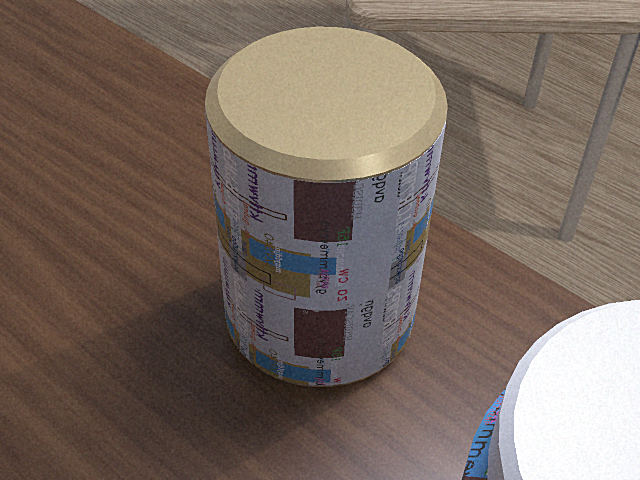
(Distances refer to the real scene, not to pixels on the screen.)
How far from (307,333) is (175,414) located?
60 mm

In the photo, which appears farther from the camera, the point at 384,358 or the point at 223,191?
the point at 384,358

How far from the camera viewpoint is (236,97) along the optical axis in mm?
257

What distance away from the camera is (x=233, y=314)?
31.0cm

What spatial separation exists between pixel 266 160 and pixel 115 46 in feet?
0.84

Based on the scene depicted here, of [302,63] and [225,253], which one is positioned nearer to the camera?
[302,63]

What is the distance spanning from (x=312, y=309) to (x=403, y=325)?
4.5cm

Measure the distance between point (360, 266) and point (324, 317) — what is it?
26 mm

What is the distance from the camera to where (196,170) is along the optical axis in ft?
1.30

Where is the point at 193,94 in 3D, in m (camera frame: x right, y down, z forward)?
(-0.064, -0.074, 0.436)

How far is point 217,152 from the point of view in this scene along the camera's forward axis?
0.26 meters

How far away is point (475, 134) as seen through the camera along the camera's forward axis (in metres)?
1.74

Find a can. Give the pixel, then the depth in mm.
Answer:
(323, 198), 244 mm

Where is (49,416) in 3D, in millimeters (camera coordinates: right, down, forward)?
(-96, 63, 307)

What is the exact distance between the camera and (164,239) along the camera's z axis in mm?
367

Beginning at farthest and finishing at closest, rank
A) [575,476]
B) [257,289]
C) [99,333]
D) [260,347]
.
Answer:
[99,333] → [260,347] → [257,289] → [575,476]

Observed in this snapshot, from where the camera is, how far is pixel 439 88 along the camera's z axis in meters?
0.27

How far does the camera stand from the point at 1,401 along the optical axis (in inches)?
12.24
